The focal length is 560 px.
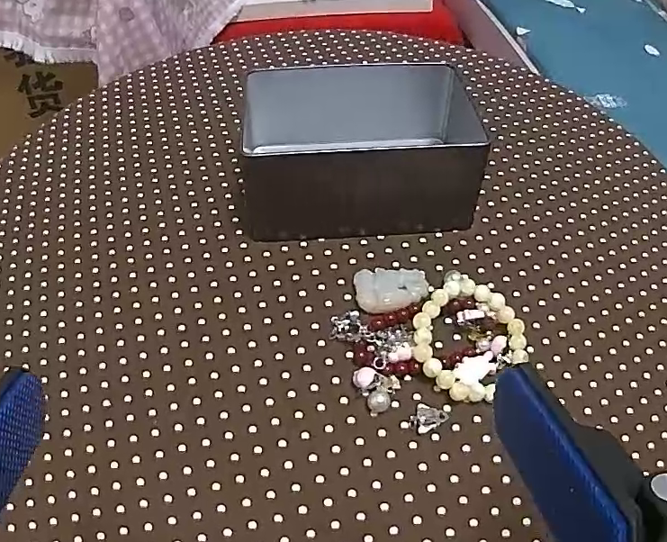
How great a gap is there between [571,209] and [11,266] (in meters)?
0.390

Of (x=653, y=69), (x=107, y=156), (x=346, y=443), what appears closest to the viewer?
(x=346, y=443)

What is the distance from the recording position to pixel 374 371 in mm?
283

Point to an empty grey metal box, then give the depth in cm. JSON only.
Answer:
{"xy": [359, 161], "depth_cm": 30.7}

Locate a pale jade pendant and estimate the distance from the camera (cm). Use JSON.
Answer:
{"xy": [388, 289], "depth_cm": 31.5}

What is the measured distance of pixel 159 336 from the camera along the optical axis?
0.992 feet

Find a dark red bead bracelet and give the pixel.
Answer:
[377, 346]

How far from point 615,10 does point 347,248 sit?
1382mm

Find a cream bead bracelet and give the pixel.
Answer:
(469, 337)

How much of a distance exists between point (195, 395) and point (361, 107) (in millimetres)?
195

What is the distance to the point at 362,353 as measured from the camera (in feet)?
0.965

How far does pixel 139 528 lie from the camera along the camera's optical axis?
0.231 meters

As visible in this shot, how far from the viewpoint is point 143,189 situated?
0.379m

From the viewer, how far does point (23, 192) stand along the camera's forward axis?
1.238 ft

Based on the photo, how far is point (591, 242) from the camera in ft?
1.151

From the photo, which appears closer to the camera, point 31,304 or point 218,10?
point 31,304

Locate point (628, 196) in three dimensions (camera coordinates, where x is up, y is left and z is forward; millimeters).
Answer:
(51, -226, 379)

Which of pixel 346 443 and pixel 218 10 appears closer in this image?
pixel 346 443

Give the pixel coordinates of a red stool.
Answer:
(346, 26)

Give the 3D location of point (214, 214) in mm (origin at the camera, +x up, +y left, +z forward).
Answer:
(37, 79, 364)

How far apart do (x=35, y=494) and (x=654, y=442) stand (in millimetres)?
323

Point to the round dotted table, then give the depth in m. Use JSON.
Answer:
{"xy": [139, 332], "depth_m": 0.302}

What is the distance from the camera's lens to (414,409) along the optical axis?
10.91 inches
